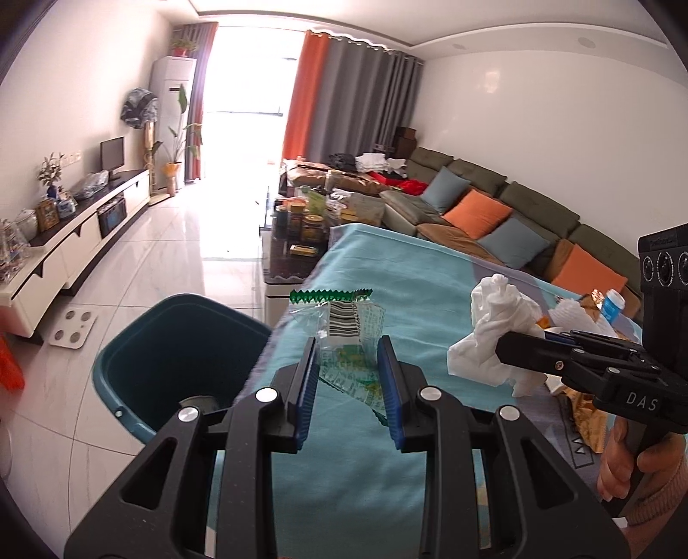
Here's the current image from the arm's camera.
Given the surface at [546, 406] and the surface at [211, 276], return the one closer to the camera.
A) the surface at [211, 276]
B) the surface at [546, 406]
B) the surface at [546, 406]
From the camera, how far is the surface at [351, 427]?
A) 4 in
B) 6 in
B) 6 in
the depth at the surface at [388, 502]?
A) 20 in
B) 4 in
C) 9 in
B) 4 in
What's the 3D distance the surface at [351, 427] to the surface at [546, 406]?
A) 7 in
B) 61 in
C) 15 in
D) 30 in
A) 7 in
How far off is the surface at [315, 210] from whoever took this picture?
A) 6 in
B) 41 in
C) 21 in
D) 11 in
B) 41 in
